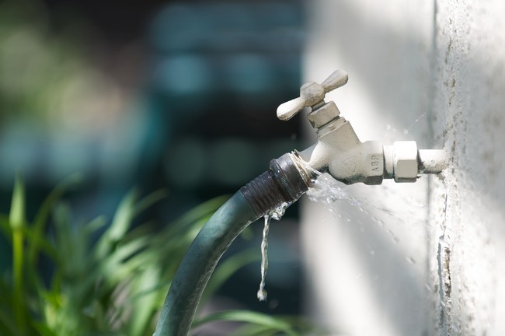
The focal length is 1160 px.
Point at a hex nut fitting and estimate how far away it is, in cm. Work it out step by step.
Pixel: (405, 161)
Endpoints: (405, 141), (405, 181)
Size in pixels = 181 - 141 = 40 px
Physical size ≈ 2.7 cm
Depth = focal length × physical size / size in pixels = 1160 × 2.7 / 40 = 78.3 cm
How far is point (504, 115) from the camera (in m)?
0.721
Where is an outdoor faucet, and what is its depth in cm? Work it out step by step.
Pixel: (350, 148)
Endpoints: (282, 104), (437, 173)
Size in pixels = √((437 - 282)² + (173 - 104)²) = 170 px
Physical size ≈ 11.3 cm
Depth = focal length × physical size / size in pixels = 1160 × 11.3 / 170 = 77.1 cm
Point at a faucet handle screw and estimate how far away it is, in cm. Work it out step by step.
Pixel: (311, 95)
Endpoints: (277, 116), (346, 72)
Size in pixels = √((346 - 277)² + (116 - 72)²) = 82 px
Physical size ≈ 5.3 cm
Depth = focal length × physical size / size in pixels = 1160 × 5.3 / 82 = 75.0 cm
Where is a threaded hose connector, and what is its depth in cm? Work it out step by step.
Pixel: (277, 185)
Endpoints: (250, 204), (301, 167)
Size in pixels = √((301 - 250)² + (204 - 167)²) = 63 px
Physical size ≈ 4.1 cm
Depth = focal length × physical size / size in pixels = 1160 × 4.1 / 63 = 75.5 cm
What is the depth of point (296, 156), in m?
0.758
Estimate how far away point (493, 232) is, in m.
0.744
